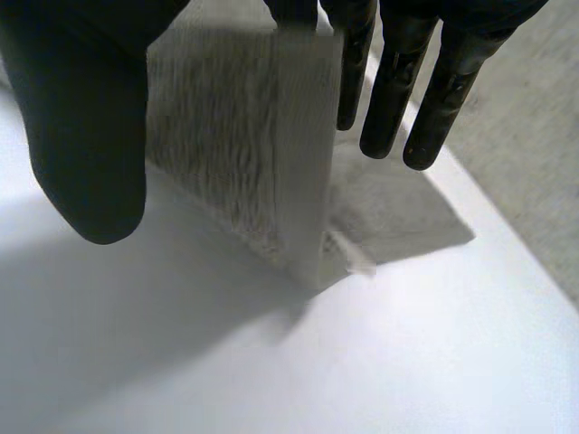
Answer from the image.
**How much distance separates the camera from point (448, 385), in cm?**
21.7

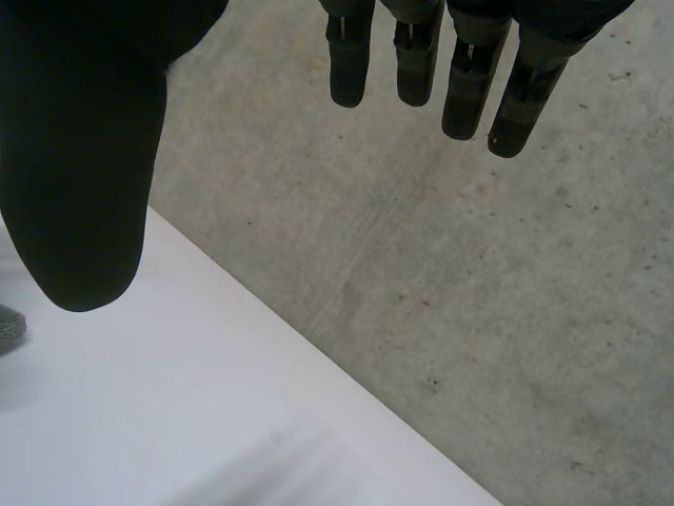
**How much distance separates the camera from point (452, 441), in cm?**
59.7

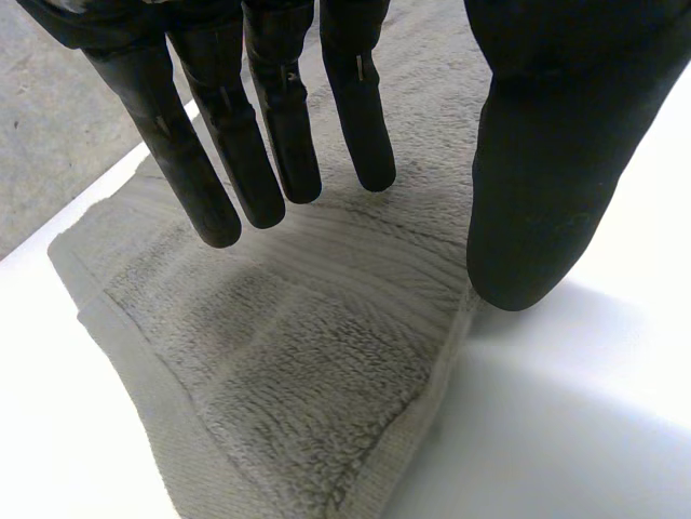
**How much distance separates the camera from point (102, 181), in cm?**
53.8

